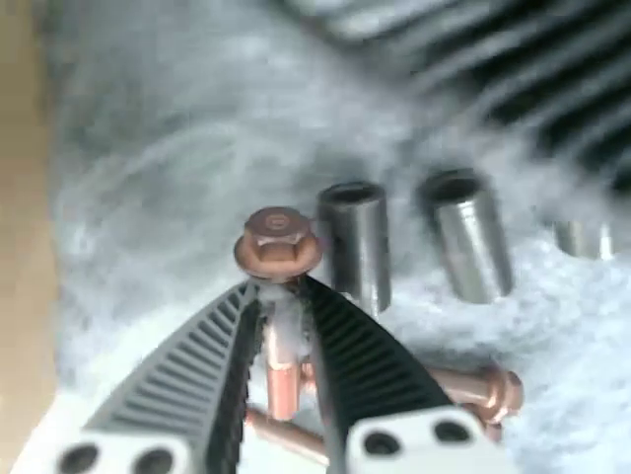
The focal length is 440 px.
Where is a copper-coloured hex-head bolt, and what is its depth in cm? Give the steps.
Pixel: (279, 249)
Edges: (236, 261), (310, 229)
Apparent span = √((310 - 236)² + (261 - 229)²) = 81 px
True span ≈ 2.1 cm
Depth = focal length × true span / apparent span = 440 × 2.1 / 81 = 11.4 cm
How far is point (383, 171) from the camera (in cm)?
12.2
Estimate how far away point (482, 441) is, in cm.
7.3
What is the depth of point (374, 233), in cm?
12.1
